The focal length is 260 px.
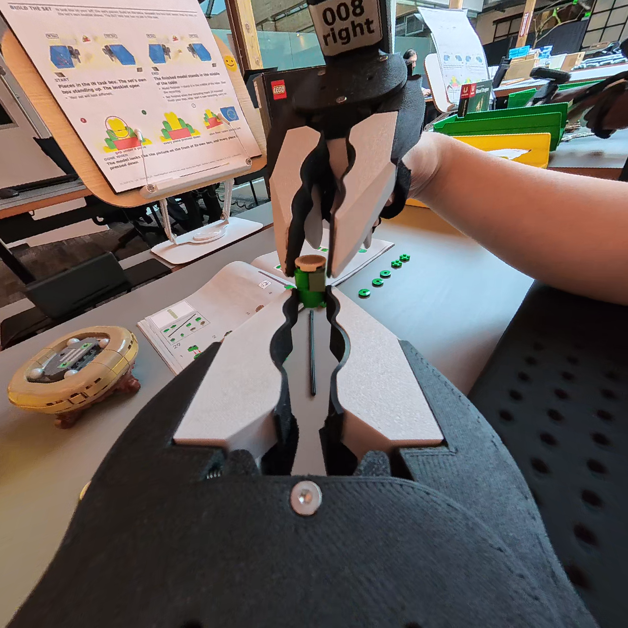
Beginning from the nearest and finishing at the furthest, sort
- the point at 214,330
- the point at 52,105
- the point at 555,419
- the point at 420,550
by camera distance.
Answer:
the point at 420,550, the point at 555,419, the point at 214,330, the point at 52,105

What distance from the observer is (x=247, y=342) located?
95 millimetres

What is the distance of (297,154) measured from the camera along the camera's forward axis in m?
0.15

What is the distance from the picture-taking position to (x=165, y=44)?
0.43 m

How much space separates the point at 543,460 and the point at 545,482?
1.3cm

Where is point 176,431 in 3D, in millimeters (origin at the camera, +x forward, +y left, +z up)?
(66, 34, -29)

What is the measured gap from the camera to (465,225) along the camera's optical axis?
27.1 centimetres

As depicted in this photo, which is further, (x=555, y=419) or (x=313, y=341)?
(x=313, y=341)

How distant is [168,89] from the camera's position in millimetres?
441

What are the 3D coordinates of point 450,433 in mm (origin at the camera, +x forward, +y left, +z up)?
(65, -34, -30)

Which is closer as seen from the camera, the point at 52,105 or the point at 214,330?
the point at 214,330

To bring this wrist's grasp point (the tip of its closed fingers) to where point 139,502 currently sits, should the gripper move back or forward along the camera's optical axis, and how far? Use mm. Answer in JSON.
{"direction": "back", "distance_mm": 100}

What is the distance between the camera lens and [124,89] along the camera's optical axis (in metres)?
0.41

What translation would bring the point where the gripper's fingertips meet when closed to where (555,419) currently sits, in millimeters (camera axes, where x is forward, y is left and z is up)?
(27, -165, -86)

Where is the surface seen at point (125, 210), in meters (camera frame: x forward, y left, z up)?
(2.182, 1.559, 0.857)

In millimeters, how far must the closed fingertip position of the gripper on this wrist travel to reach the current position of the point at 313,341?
151

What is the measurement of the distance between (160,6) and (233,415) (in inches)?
26.53

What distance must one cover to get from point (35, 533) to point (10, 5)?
59.5cm

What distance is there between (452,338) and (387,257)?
19.6 centimetres

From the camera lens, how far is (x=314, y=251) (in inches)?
18.68

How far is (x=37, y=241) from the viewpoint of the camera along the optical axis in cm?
327.4

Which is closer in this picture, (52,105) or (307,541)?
(307,541)

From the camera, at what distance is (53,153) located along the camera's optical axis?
2091 mm

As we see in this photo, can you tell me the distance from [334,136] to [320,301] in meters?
0.12

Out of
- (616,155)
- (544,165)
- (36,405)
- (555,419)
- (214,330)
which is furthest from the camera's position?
(616,155)

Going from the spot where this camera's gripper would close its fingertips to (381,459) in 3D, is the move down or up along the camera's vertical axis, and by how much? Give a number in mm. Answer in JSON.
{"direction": "down", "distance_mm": 47}

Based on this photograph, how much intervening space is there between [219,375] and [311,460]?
153 mm
